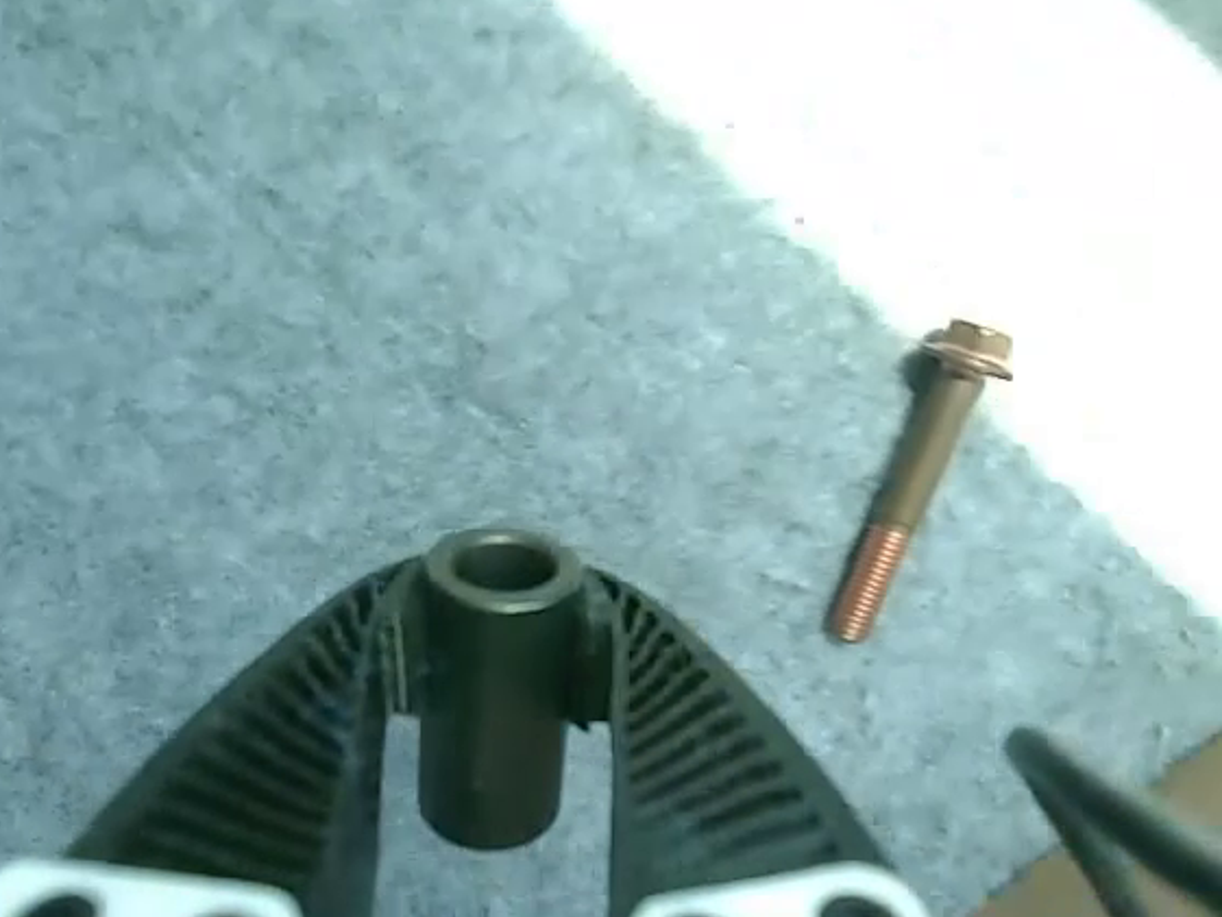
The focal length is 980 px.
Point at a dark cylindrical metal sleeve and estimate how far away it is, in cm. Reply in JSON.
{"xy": [473, 793], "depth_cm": 11.7}
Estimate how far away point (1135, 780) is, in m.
0.229
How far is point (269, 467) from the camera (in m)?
0.219
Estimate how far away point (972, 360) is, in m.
0.201
